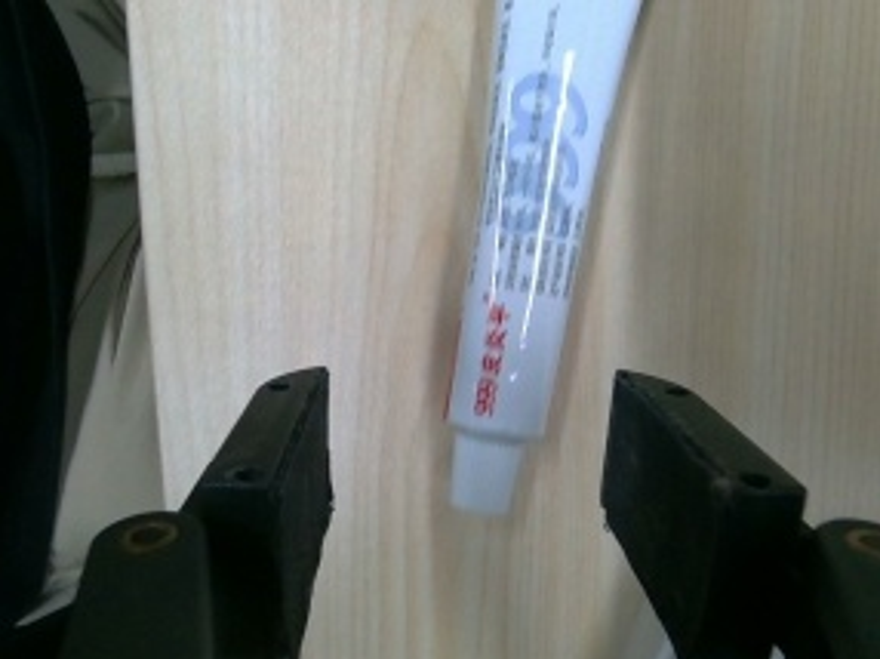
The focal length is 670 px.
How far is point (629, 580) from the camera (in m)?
0.16
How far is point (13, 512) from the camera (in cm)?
25.2
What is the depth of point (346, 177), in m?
0.15
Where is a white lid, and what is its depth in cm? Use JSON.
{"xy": [487, 457], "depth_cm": 14.9}
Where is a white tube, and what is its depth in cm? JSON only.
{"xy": [558, 38], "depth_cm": 13.1}
